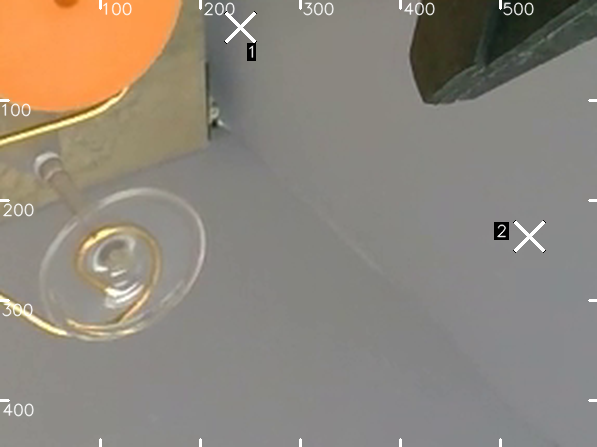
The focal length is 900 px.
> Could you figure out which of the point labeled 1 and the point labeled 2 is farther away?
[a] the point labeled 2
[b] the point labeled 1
[b] the point labeled 1
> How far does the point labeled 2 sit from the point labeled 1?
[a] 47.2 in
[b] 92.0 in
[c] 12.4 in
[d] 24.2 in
[c] 12.4 in
